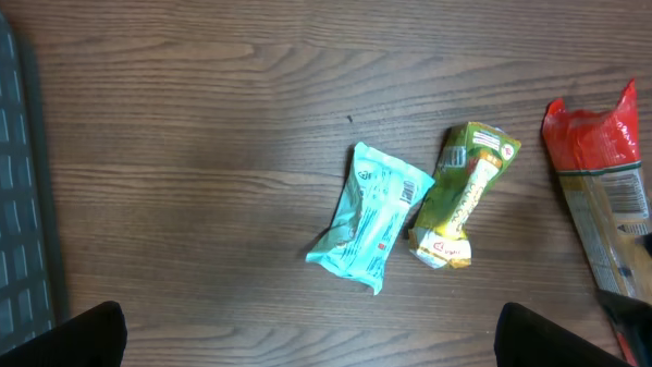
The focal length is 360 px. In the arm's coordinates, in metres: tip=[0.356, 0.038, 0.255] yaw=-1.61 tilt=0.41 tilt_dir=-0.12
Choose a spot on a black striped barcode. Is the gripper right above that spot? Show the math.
Black striped barcode: at (624, 190)
Where the gripper would land: (295, 217)
Gap right in the image ≈ 0.291 m
Gap up in the image ≈ 0.031 m
Image right, in the arm's axes = (cos(yaw), sin(yaw)) = (cos(-1.61), sin(-1.61)) = (-0.039, -0.999)
Image up, in the arm's axes = (-sin(yaw), cos(yaw)) = (0.999, -0.039)
Move = gap right × image right + gap up × image up = 0.291 × (-0.039, -0.999) + 0.031 × (0.999, -0.039) = (0.020, -0.292) m
New position = tip + move = (0.356, 0.038) + (0.020, -0.292) = (0.376, -0.254) m
Length of the move = √(0.020² + (-0.292)²) = 0.293 m
Lined up (within 0.02 m)? 0.293 ≥ 0.02, so no
